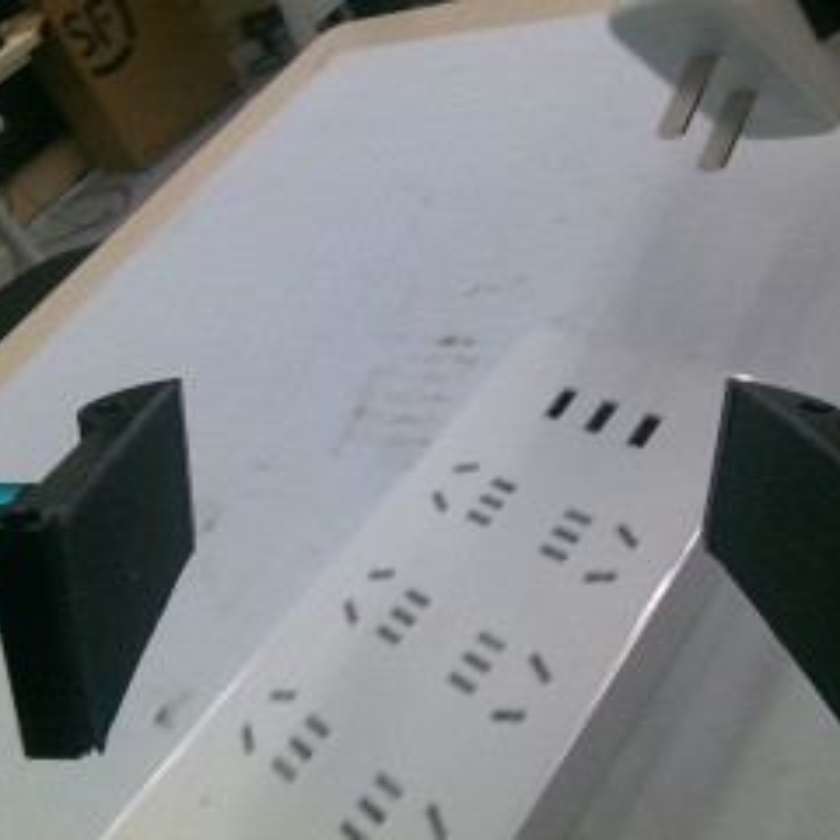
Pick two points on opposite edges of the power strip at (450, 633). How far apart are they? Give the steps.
Actual size ≈ 9.0 cm
Edge pixels: (346, 547), (607, 764)
Size in pixels = sqrt((607 - 346)^2 + (764 - 547)^2) = 339 px
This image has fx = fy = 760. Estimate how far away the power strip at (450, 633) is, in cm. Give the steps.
Distance from the camera = focal length * actual size / size in pixels = 760 * 9.0 / 339 = 20.2 cm
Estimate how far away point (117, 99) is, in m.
2.317
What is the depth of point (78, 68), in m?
2.211
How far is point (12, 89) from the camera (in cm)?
229.2
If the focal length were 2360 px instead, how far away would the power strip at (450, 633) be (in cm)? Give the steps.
Distance from the camera = focal length * actual size / size in pixels = 2360 * 9.0 / 339 = 62.7 cm
